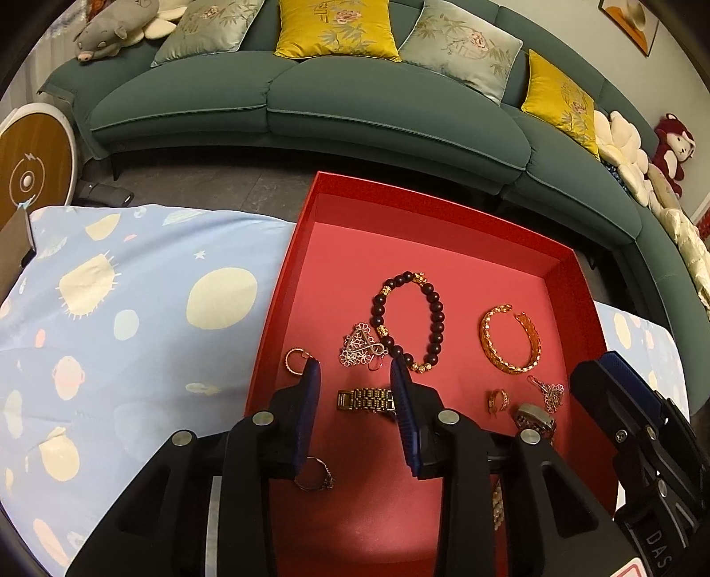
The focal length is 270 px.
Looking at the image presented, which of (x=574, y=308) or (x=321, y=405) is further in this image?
(x=574, y=308)

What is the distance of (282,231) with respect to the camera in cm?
20.6

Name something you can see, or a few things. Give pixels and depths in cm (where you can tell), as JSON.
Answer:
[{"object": "light blue patterned cloth", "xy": [133, 310], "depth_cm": 14.9}, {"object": "green sofa", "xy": [355, 97], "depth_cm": 51.5}, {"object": "gold watch band", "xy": [364, 400]}, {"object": "gold bangle", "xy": [510, 362]}, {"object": "dark bead bracelet", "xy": [437, 310]}, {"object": "red tray", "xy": [284, 283], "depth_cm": 13.8}]

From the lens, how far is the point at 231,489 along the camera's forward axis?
4.8 cm

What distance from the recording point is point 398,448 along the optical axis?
0.460ft

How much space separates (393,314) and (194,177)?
3.125ft

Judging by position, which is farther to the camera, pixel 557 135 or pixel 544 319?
pixel 557 135

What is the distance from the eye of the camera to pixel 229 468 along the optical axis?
55 mm

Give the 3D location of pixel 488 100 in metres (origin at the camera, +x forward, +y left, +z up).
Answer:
(0.661, -0.440, 0.661)

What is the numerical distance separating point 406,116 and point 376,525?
0.699 metres

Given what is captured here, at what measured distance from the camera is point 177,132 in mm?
548

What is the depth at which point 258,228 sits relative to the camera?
0.204 m

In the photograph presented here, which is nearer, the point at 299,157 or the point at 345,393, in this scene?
the point at 345,393

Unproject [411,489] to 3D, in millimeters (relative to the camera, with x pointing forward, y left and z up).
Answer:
(128, -31, -110)

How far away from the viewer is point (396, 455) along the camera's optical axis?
5.45 inches

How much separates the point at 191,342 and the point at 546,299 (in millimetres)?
299

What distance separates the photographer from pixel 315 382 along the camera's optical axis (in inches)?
4.12

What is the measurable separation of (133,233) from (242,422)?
209mm
